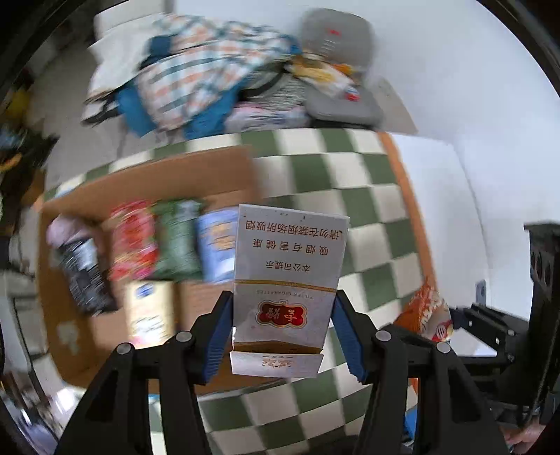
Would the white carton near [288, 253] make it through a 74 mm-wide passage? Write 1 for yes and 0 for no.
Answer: 1
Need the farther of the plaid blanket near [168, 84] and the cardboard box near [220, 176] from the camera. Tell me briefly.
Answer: The plaid blanket lies farther out.
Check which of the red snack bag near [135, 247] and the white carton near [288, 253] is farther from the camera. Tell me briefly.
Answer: The red snack bag is the farther one.
